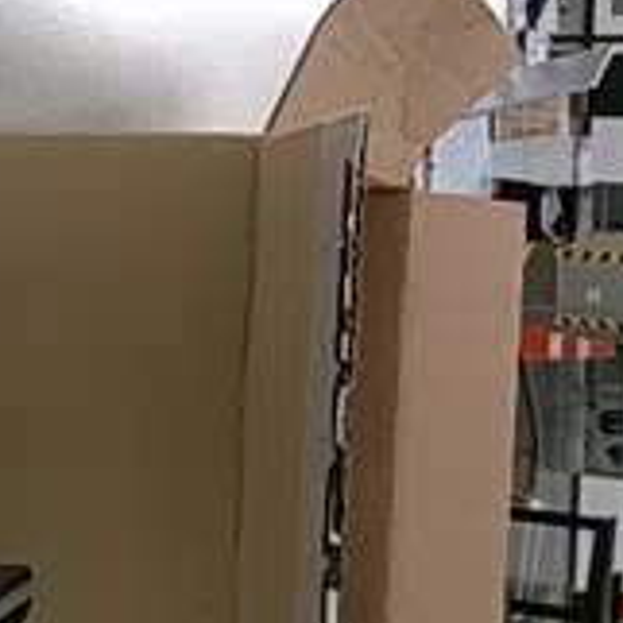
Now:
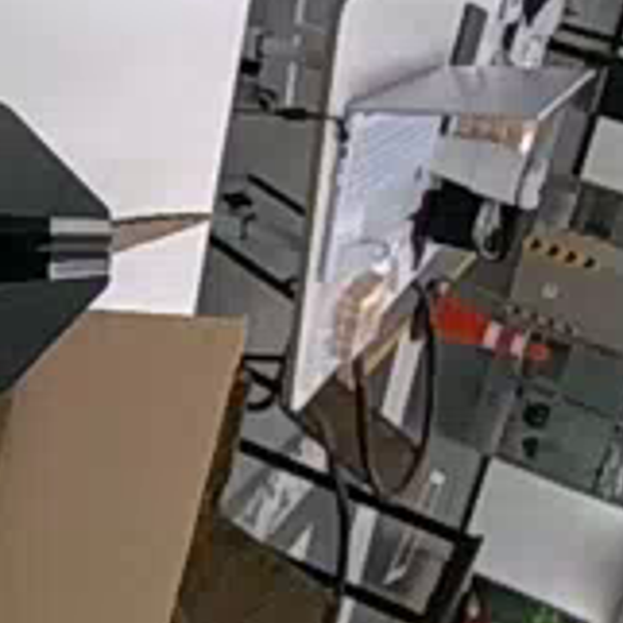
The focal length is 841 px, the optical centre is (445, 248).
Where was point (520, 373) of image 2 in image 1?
[586, 385]
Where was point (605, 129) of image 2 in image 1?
[601, 128]
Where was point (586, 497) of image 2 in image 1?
out of view
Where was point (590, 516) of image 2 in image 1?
out of view
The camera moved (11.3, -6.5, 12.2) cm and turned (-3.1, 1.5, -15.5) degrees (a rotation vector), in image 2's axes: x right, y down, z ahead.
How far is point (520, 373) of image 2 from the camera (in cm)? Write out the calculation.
Match in image 1: (586, 385)
Lens distortion: small
With the camera's turn undone = (586, 385) rotated by (3.1, -1.5, 15.5) degrees = (528, 368)
Parallax in x = 528 - 520 = 8 px, too small to triangulate
Estimated depth ≈ 1061.4 cm
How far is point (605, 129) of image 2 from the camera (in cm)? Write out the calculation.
Match in image 1: (601, 128)
Lens distortion: small
With the camera's turn undone = (601, 128) rotated by (3.1, -1.5, 15.5) degrees = (612, 126)
Parallax in x = 612 - 605 = 7 px, too small to triangulate
Estimated depth ≈ 1003.9 cm
